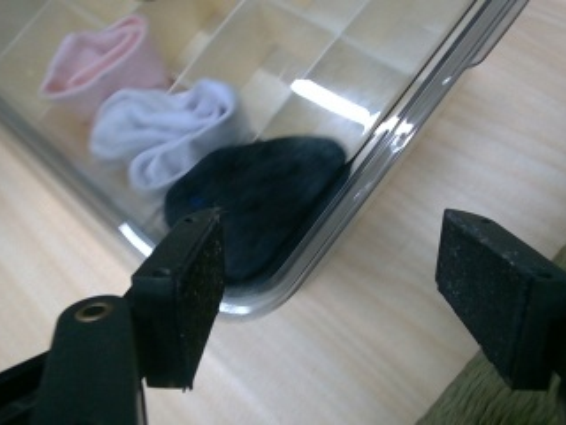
Can you tell how far the surface at x=344, y=239 is from the camera? Measure in meters.
=> It's about 0.214m away.
Report the depth value at the surface at x=99, y=282. Measure in meters.
=> Estimated at 0.243m.
The surface at x=526, y=154 is less than 0.1m from camera, true?
=> no
Need depth of the surface at x=52, y=137 from the camera. Measure in meters.
=> Estimated at 0.181m.
How far is it from the surface at x=52, y=137 over to the surface at x=99, y=282? Measure in meters.
=> I'd say 0.101m.
Is the surface at x=448, y=179 farther from the camera than the surface at x=236, y=319, or is it the other way around?
=> Looks like the surface at x=448, y=179.
Find the depth of the surface at x=336, y=146. Measure in meters.
=> The camera is 0.144m from the surface at x=336, y=146.
